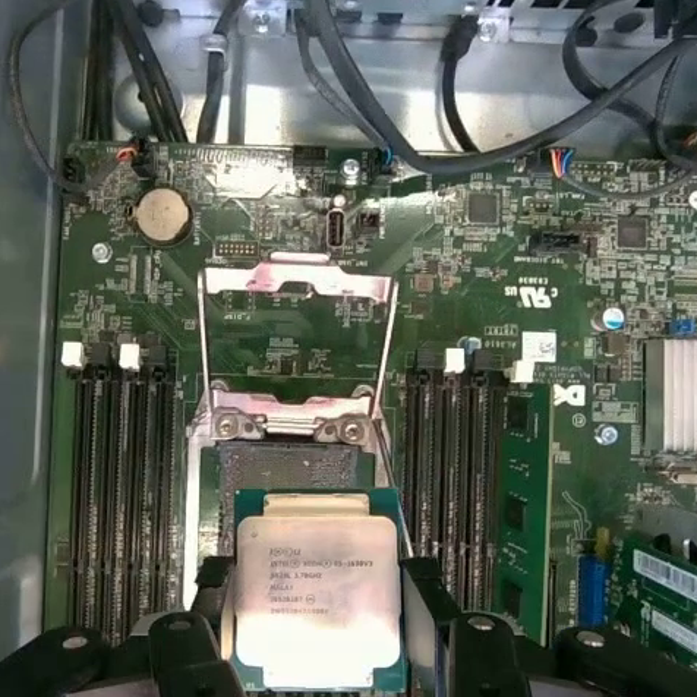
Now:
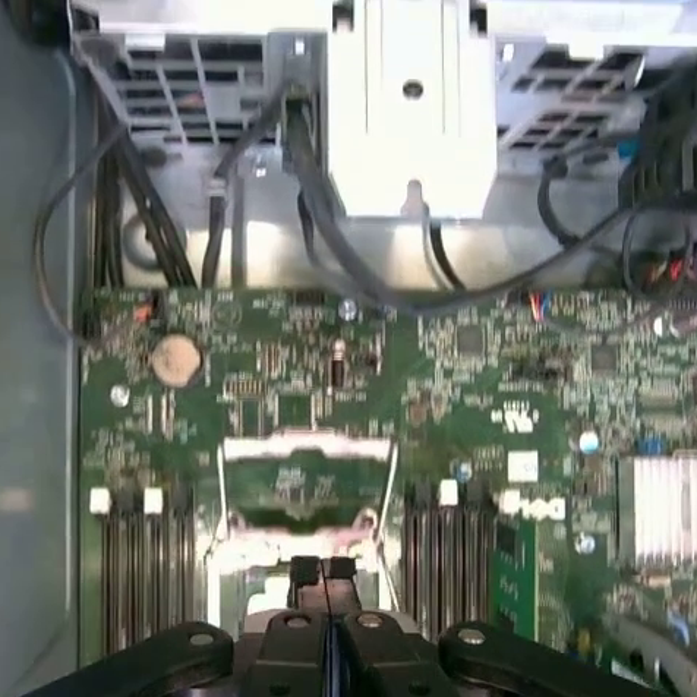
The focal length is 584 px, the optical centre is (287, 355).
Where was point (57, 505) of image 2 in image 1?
[27, 358]
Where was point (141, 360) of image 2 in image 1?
[126, 217]
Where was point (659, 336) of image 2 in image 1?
[695, 210]
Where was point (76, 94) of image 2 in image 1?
out of view
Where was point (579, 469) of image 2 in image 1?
[601, 353]
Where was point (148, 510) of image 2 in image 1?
[124, 365]
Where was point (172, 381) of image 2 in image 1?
[157, 238]
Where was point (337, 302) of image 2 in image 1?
[339, 160]
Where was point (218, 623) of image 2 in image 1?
[197, 499]
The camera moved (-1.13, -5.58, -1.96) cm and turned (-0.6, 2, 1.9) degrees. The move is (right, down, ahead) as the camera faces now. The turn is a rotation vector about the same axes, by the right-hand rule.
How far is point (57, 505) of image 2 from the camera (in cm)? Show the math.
In image 1: (27, 358)
Lens distortion: small
Corrected for the turn = (27, 358) rotated by (0.6, -2, -1.9) degrees = (2, 361)
Parallax in y = 361 - 505 = -144 px
Pixels from centre = 361 - 355 = 6 px
Depth = (focal length * move down - pixels from centre * move ahead) / parallax = (584 * (-5.58) - 6 * (-1.96)) / (-144) = (-3258.72 - (-11.76)) / (-144) = -3246.96 / (-144) = 22.5 cm
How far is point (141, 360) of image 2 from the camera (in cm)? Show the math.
In image 1: (126, 217)
Lens distortion: small
Corrected for the turn = (126, 217) rotated by (0.6, -2, -1.9) degrees = (99, 215)
Parallax in y = 215 - 360 = -145 px
Pixels from centre = 215 - 355 = -140 px
Depth = (focal length * move down - pixels from centre * move ahead) / parallax = (584 * (-5.58) - (-140) * (-1.96)) / (-145) = (-3258.72 - 274.4) / (-145) = -3533.12 / (-145) = 24.4 cm
